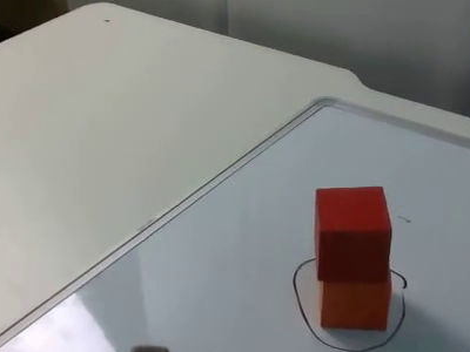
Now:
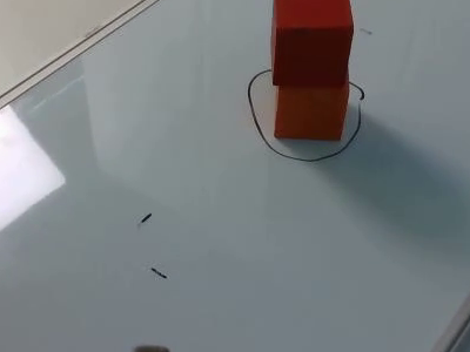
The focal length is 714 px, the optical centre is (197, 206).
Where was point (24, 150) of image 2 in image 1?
[82, 342]
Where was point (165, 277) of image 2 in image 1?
out of view
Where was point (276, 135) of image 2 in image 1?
[322, 325]
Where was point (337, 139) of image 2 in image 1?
[383, 329]
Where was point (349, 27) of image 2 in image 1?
[387, 230]
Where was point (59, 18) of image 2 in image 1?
[116, 211]
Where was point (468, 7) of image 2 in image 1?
out of view
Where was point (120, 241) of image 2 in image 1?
out of view
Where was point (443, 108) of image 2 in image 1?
out of view
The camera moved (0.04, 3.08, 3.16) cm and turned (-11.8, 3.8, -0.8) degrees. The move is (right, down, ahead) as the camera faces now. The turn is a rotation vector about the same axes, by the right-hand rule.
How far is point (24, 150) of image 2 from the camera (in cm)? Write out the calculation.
Same point in image 1: (82, 342)
Lens distortion: small
Corrected for the turn = (82, 342) rotated by (11.8, -3.8, 0.8) degrees = (34, 192)
Parallax in y = 192 - 150 = 42 px
Pixels from centre = 192 - 206 = -14 px
Depth = (focal length · move down - pixels from centre · move ahead) / parallax = (714 · 3.08 - (-14) · 3.16) / 42 = (2199.12 - (-44.24)) / 42 = 2243.36 / 42 = 53.4 cm
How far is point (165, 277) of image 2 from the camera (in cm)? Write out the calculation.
Same point in image 1: out of view, so can't triangulate
Depth ≈ 45.5 cm
